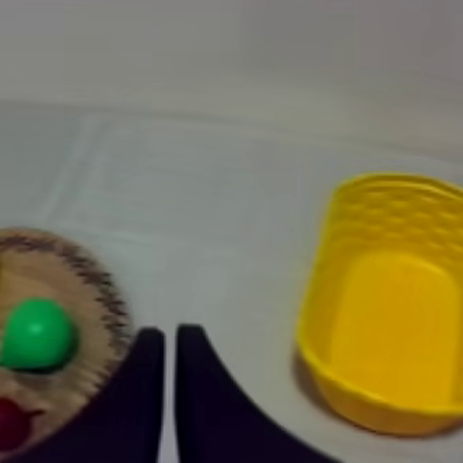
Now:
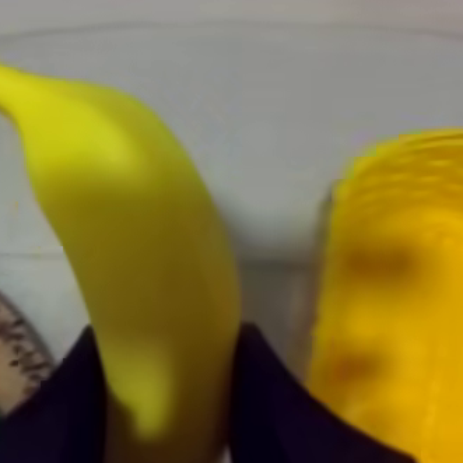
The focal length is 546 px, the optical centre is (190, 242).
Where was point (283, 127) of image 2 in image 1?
[310, 194]
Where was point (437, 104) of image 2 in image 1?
hidden
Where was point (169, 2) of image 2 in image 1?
[250, 108]
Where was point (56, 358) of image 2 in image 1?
[132, 303]
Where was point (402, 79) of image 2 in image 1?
hidden
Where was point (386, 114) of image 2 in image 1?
hidden
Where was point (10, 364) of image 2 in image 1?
[95, 299]
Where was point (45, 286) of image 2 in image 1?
[131, 259]
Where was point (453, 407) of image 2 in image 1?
[407, 377]
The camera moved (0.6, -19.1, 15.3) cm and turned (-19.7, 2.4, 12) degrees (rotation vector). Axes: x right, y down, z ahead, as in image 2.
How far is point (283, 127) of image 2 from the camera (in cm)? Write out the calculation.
Match in image 1: (310, 194)
Lens distortion: small
With the camera's turn undone = (310, 194) rotated by (19.7, -2.4, -12) degrees = (263, -32)
Parallax in y = -32 - 127 = -159 px
Pixels from centre = -32 - 242 = -274 px
Depth = (focal length * move down - pixels from centre * move ahead) / parallax = (546 * (-19.1) - (-274) * 15.3) / (-159) = (-10428.6 - (-4192.2)) / (-159) = -6236.4 / (-159) = 39.2 cm
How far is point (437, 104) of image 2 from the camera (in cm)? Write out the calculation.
Match in image 1: hidden, so can't triangulate
Estimated depth ~ 38.0 cm
